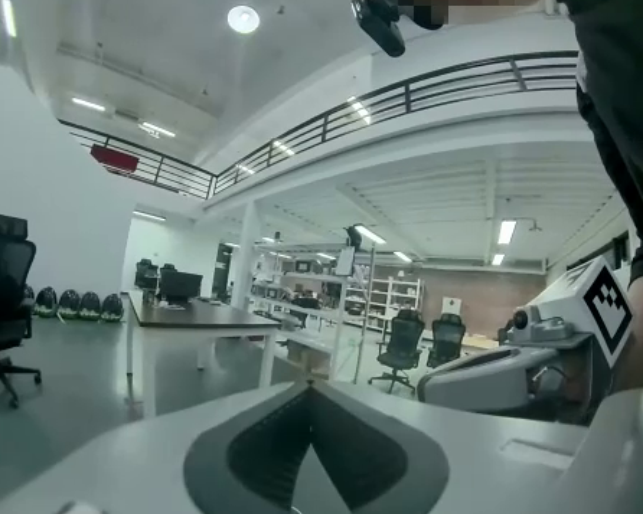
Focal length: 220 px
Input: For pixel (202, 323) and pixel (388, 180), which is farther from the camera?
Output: pixel (388, 180)
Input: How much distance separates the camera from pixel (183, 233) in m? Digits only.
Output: 5.33
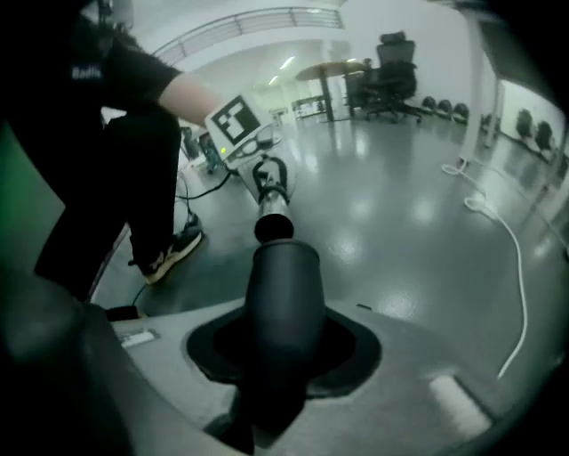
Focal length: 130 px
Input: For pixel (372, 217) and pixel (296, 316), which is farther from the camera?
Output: pixel (372, 217)
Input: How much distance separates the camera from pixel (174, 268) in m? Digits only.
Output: 0.43
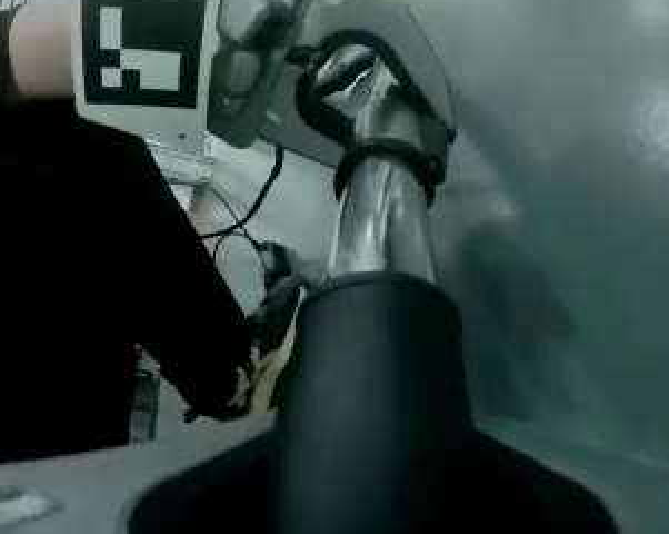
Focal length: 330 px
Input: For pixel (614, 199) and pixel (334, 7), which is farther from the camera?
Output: pixel (614, 199)
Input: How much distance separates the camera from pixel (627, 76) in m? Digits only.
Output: 0.18
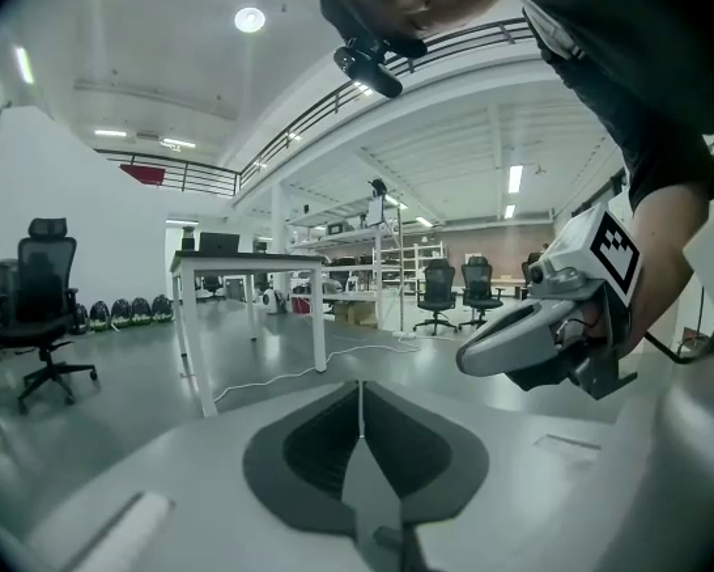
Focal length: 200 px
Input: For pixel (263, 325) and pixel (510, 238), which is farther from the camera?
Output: pixel (510, 238)
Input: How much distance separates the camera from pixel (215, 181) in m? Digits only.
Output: 4.31
